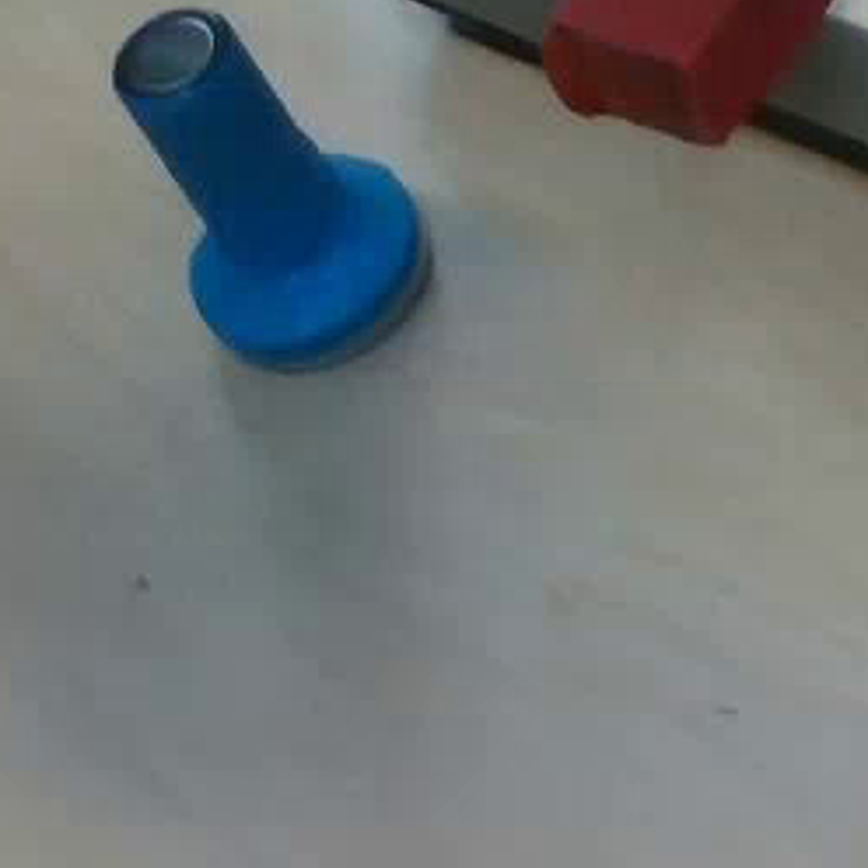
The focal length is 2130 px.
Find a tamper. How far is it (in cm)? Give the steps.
Location: (264, 211)
Opposite edges: (216, 15), (346, 359)
Apparent size = sqrt((346 - 216)^2 + (359 - 15)^2) = 368 px
Real size ≈ 7.4 cm
Depth = focal length * real size / apparent size = 2130 * 7.4 / 368 = 42.8 cm
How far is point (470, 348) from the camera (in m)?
0.439
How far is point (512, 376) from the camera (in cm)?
43.2
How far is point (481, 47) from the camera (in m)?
0.486
